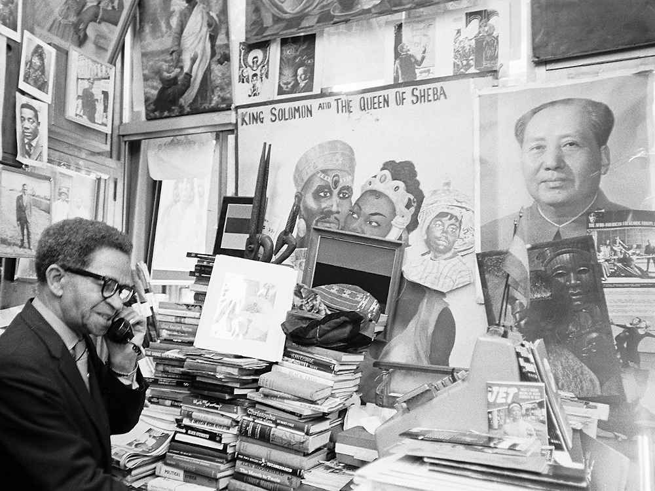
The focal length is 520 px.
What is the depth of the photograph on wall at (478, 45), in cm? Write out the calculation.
Edges: (475, 10), (475, 72)
Real size: about 25.7 cm
Size in the image = 72 - 10 = 62 px
Depth = focal length * real size / size in the image = 520 * 25.7 / 62 = 215.5 cm
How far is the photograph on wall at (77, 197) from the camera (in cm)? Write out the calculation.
Edges: (58, 167), (58, 221)
Real size: about 27.4 cm
Size in the image = 221 - 167 = 54 px
Depth = focal length * real size / size in the image = 520 * 27.4 / 54 = 263.9 cm
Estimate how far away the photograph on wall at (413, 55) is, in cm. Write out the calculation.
Edges: (413, 21), (413, 80)
Real size: about 26.3 cm
Size in the image = 80 - 21 = 59 px
Depth = focal length * real size / size in the image = 520 * 26.3 / 59 = 231.8 cm
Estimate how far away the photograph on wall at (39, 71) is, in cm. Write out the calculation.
Edges: (24, 30), (49, 103)
Real size: about 35.9 cm
Size in the image = sqrt((49 - 24)^2 + (103 - 30)^2) = 77 px
Depth = focal length * real size / size in the image = 520 * 35.9 / 77 = 242.4 cm
